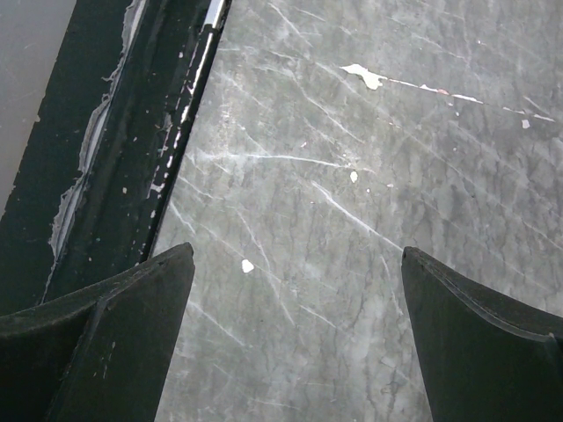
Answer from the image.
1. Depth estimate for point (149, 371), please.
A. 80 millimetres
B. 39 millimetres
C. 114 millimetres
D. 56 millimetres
C
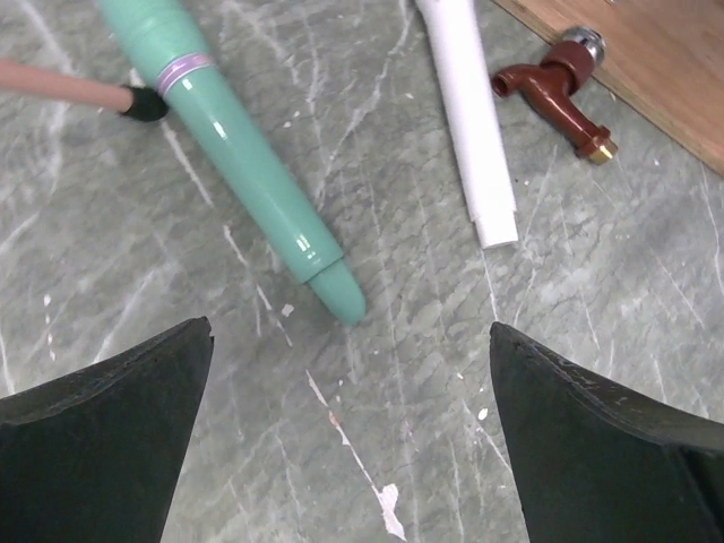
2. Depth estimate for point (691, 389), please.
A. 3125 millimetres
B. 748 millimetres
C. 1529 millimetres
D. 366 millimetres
D
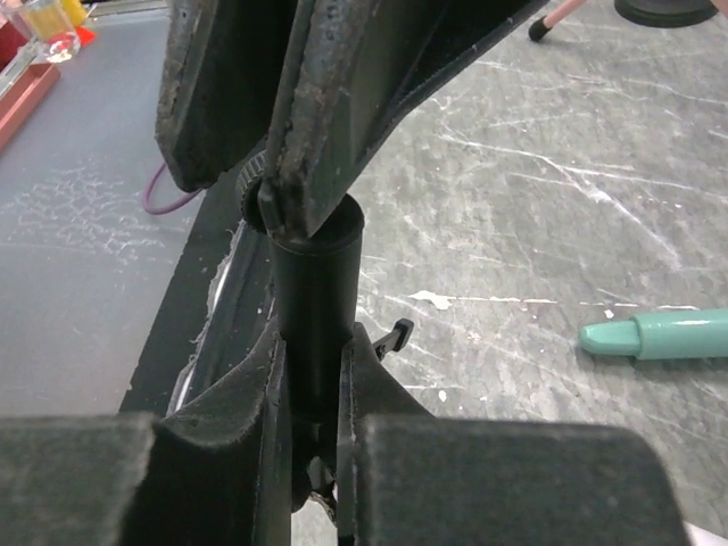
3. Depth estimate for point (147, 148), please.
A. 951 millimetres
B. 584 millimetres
B
